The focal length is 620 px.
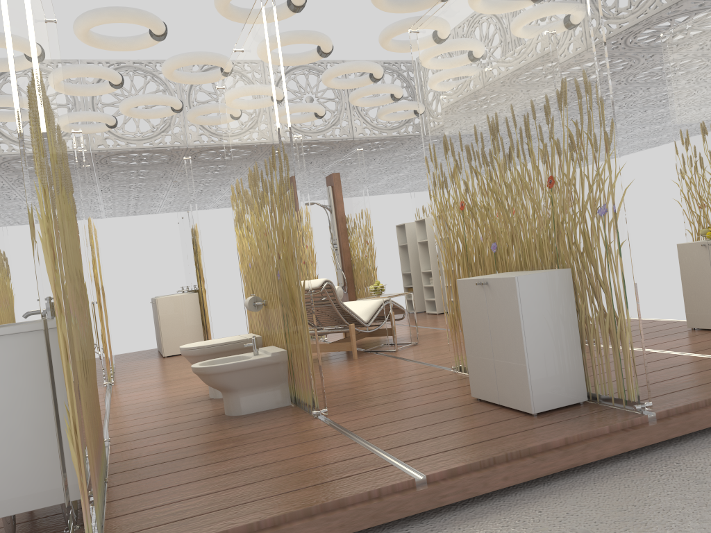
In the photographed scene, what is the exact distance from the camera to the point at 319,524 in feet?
7.52

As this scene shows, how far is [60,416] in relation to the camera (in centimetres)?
205

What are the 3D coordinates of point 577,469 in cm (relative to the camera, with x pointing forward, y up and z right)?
(281, -93, 101)

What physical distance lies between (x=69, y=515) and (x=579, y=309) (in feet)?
8.32

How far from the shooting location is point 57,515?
260cm

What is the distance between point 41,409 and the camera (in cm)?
235

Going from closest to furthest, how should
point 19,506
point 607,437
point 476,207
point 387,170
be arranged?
point 19,506, point 607,437, point 476,207, point 387,170

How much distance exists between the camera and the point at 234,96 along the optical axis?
187 inches

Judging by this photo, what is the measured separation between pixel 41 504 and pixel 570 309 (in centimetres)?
260

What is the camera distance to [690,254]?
506 centimetres

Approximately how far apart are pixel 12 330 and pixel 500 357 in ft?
7.70

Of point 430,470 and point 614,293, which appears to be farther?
point 614,293

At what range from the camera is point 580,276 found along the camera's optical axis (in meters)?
3.24

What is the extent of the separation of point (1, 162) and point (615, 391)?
25.8 ft

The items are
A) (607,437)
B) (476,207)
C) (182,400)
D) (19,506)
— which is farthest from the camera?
(182,400)

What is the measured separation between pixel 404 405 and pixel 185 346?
1925mm

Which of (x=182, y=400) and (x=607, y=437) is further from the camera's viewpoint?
(x=182, y=400)

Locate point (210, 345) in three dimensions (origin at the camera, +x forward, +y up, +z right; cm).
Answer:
(469, -60, -110)

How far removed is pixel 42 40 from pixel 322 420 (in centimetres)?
243

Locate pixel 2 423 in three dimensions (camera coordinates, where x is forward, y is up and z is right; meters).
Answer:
(2.30, -0.59, -1.32)

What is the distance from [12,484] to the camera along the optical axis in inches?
90.6

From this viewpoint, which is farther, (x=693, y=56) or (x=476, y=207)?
(x=693, y=56)

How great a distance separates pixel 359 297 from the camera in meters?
9.73
